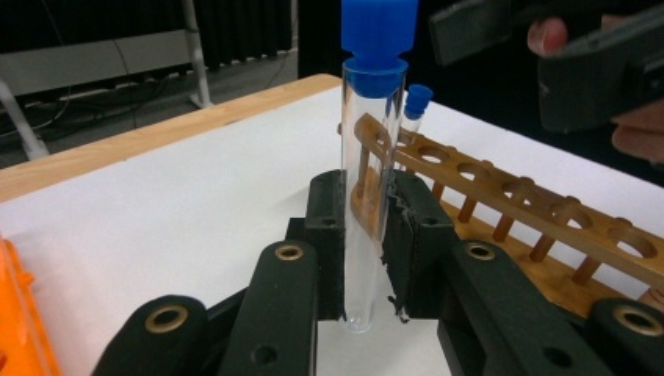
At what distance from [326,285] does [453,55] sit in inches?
5.84

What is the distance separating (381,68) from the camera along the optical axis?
0.206 ft

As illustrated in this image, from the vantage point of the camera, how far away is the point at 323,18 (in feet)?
4.39

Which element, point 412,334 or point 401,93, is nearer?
point 401,93

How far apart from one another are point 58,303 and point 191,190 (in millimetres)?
134

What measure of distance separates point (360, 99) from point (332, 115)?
413 millimetres

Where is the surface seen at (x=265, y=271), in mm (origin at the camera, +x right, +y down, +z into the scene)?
(-13, 16, 67)

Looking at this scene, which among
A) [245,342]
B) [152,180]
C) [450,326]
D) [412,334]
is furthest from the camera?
[152,180]

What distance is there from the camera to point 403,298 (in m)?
0.08

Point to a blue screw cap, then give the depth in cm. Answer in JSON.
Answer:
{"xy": [379, 35], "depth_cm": 5.8}

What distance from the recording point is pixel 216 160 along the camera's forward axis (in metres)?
0.37

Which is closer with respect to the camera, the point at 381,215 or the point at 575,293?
the point at 381,215

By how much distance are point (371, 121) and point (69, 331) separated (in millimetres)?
247

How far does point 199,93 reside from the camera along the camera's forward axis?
1737 millimetres

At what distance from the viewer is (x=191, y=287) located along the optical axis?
0.24 meters

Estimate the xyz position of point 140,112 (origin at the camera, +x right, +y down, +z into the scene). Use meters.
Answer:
(-0.993, -0.396, 1.747)

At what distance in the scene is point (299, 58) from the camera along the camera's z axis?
1522mm

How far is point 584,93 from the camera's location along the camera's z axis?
0.298 ft
